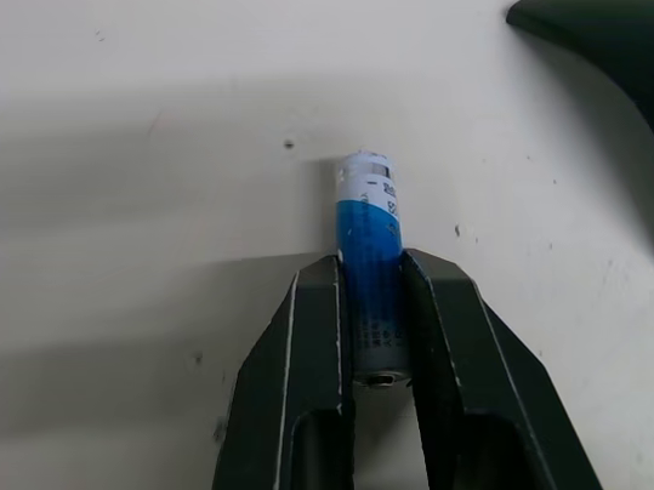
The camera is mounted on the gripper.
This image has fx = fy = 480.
1. How far from the point at (572, 44) is the point at (631, 182) in inches?
Roughly 1.9 inches
2. How far is the point at (293, 374) from the point at (573, 191) in inches?
Roughly 3.6 inches
3. camera to the point at (573, 191) distance pls
Report lengths in inches.
Roughly 4.7 inches
4. From this vantage point, how far off is the point at (572, 44) in inches?
Roughly 5.6 inches
5. the point at (498, 52) or the point at (293, 374) nearer to camera
The point at (293, 374)
